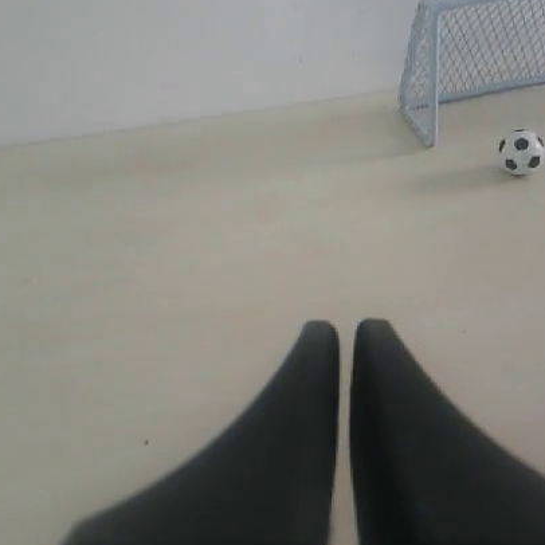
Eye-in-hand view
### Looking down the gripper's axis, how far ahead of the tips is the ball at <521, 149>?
The ball at <521, 149>: 16.1 in.

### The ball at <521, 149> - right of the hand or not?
Yes

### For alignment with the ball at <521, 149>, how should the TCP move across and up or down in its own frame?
It's 5.3 in right and 2.2 in down in the gripper's frame.

